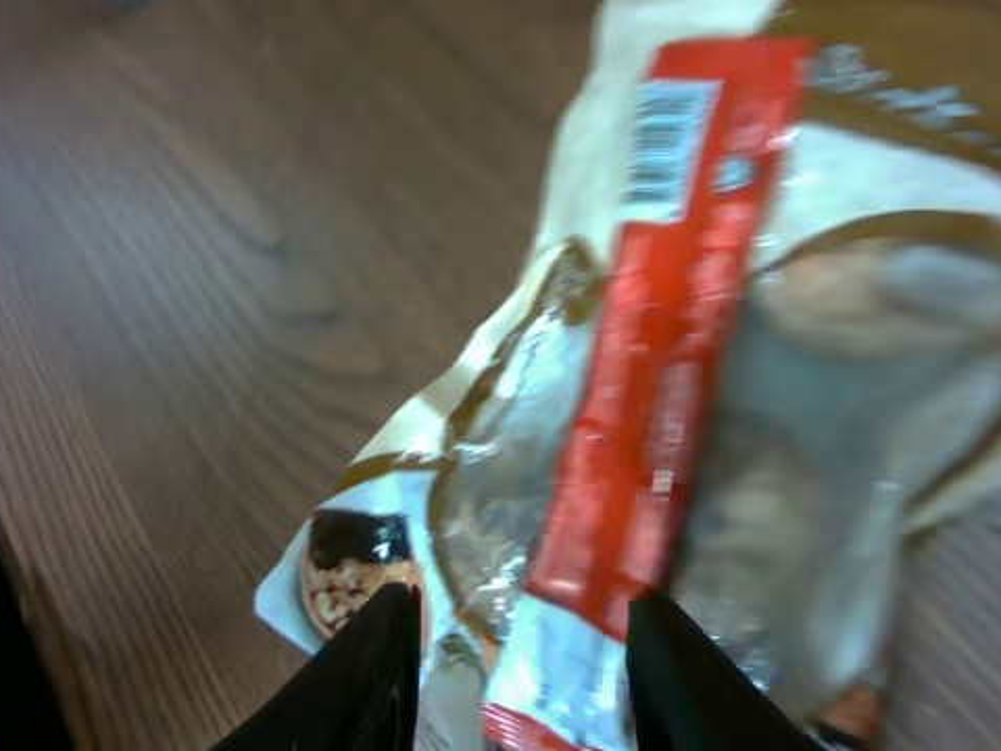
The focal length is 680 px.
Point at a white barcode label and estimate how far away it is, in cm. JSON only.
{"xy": [672, 113], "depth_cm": 14.4}
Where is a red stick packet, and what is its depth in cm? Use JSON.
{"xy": [718, 92], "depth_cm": 14.1}
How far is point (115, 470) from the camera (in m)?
0.27
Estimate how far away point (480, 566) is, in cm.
15.4
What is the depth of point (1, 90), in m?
0.34
